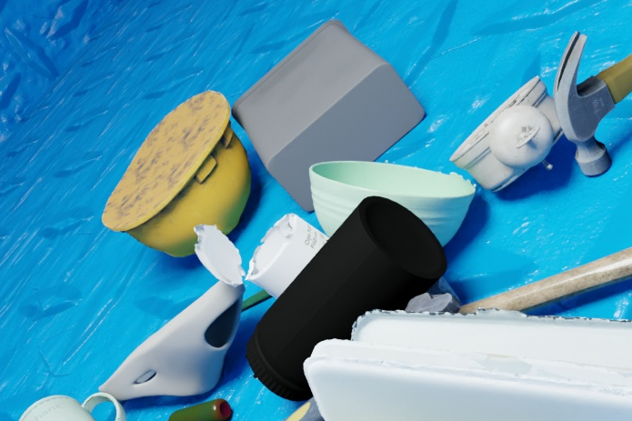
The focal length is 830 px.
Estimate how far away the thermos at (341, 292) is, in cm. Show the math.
Opposite edges: (259, 381), (421, 219)
Actual span across the line of sight ≈ 19.2 cm
Span in the image = √((421 − 259)² + (381 − 219)²) = 229 px
Distance from the camera = focal length × actual span ÷ span in the image = 830 × 19.2 ÷ 229 = 69.6 cm
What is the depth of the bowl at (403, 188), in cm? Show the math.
Opposite edges: (310, 187), (472, 202)
Actual span across the line of sight ≈ 14.9 cm
Span in the image = √((472 − 310)² + (202 − 187)²) = 163 px
Distance from the camera = focal length × actual span ÷ span in the image = 830 × 14.9 ÷ 163 = 75.9 cm
